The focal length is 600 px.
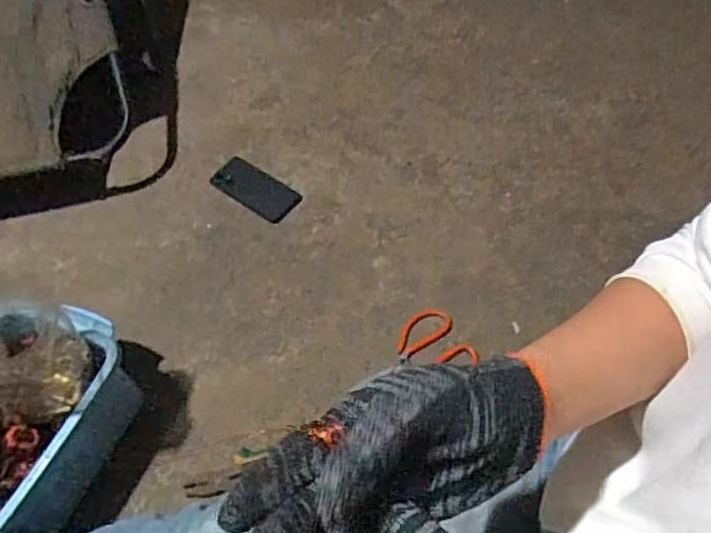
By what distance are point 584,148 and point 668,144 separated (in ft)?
0.594

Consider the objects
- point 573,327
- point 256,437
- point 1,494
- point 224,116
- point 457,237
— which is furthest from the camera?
point 224,116

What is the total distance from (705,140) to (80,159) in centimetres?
112.9

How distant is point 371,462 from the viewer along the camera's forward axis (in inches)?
10.20

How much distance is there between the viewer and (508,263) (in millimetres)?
981

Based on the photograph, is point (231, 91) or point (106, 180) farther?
point (231, 91)

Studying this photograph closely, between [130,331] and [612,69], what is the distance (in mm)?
1006

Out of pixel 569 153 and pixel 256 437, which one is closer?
pixel 256 437

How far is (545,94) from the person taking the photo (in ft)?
3.792

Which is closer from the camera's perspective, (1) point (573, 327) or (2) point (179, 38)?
(1) point (573, 327)

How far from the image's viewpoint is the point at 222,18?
1197mm

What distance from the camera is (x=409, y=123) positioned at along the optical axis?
112.9 cm

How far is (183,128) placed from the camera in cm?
110.3

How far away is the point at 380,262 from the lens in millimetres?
991

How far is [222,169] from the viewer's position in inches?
41.75

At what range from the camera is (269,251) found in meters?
0.996

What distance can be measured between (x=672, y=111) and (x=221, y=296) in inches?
35.71

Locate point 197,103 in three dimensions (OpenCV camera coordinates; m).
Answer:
(-0.278, -0.292, 1.116)

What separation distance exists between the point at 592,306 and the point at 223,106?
90.0cm

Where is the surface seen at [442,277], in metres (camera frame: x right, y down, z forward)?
(0.145, 0.018, 0.974)

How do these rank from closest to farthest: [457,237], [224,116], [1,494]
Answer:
[1,494] → [457,237] → [224,116]

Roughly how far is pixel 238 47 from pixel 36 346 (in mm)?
687

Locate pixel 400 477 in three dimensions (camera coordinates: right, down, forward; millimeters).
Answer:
(21, 94, 263)
